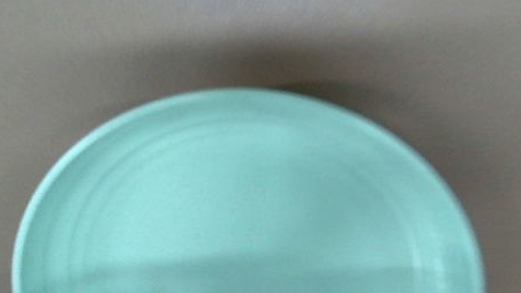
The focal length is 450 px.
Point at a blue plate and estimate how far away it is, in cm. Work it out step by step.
Pixel: (216, 215)
Endpoints: (14, 251), (480, 261)
Size in pixels = sqrt((480 - 14)**2 + (261 - 251)**2) = 466 px
Physical size ~ 18.6 cm
Depth = focal length * physical size / size in pixels = 450 * 18.6 / 466 = 18.0 cm
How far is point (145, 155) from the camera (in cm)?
17.6
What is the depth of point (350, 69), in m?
0.17
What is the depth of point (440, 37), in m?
0.17
